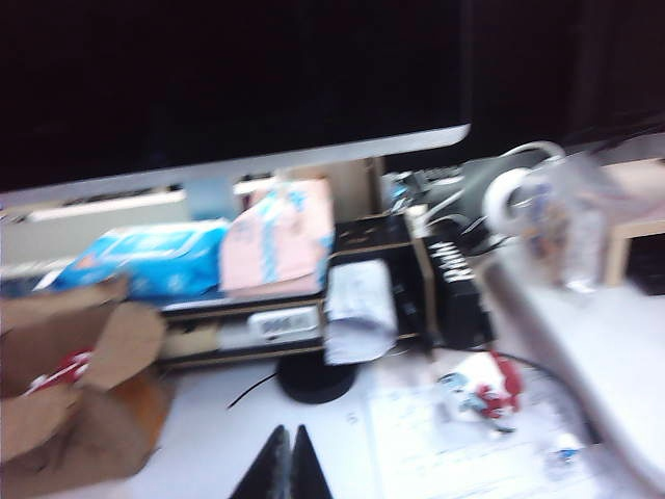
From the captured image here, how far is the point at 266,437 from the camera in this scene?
510 mm

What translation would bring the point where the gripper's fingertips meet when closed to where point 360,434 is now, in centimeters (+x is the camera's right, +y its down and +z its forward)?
(3.1, 15.8, 40.1)

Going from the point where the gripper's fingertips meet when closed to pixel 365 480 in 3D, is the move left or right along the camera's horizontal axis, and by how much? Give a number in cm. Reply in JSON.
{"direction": "right", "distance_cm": 3.4}

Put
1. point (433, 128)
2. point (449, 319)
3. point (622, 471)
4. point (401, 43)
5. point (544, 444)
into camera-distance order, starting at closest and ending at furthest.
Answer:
point (622, 471) < point (544, 444) < point (401, 43) < point (433, 128) < point (449, 319)

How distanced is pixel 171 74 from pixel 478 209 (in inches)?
19.44

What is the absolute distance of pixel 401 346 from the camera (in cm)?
61.8

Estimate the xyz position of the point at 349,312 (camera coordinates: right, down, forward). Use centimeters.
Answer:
(1.2, 7.0, 51.4)

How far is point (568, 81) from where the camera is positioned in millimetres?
660

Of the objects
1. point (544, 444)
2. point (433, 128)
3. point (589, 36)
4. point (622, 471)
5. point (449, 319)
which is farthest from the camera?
point (589, 36)

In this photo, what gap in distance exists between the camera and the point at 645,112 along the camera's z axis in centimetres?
67.8

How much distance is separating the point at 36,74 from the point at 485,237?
2.050ft

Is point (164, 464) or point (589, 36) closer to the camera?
point (164, 464)

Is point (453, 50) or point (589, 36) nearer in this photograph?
point (453, 50)

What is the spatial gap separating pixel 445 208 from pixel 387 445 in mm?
442

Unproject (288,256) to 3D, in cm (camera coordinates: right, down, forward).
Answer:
(-5.6, 0.9, 52.8)

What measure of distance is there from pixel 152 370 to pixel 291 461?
50.1 cm

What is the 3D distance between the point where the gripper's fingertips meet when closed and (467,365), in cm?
41.4

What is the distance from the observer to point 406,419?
0.507 meters

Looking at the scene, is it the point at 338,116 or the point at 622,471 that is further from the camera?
the point at 338,116

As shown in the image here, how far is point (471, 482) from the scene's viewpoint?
1.413ft

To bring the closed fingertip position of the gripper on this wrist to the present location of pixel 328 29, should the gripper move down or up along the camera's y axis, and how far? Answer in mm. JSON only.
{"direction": "up", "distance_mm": 261}

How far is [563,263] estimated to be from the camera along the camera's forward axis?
0.561m

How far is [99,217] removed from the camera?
0.755 m

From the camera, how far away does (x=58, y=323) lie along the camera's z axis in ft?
1.653

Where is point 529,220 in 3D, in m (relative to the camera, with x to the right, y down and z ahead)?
(0.238, -0.034, 0.592)

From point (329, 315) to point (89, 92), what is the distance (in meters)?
0.358

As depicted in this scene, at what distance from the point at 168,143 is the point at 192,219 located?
0.167 meters
